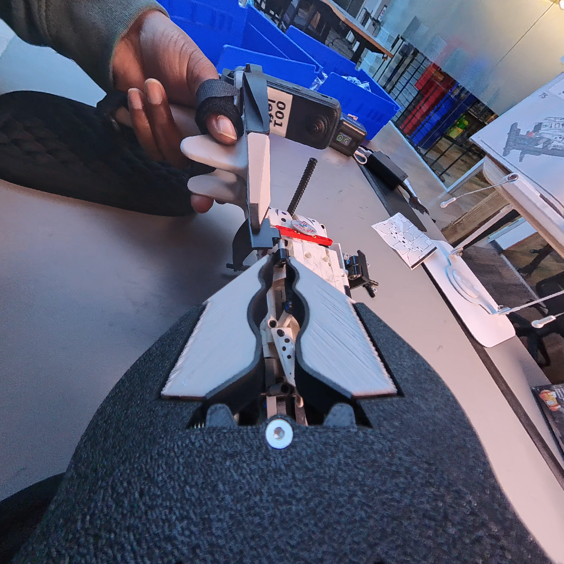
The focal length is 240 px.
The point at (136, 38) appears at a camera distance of 17.8 centimeters.
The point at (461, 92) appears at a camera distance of 367.4 centimeters.
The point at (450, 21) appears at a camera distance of 353.3 centimeters.
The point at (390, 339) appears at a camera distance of 8.0 centimeters.
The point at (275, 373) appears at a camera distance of 13.9 centimeters.
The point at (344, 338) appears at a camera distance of 8.0 centimeters.
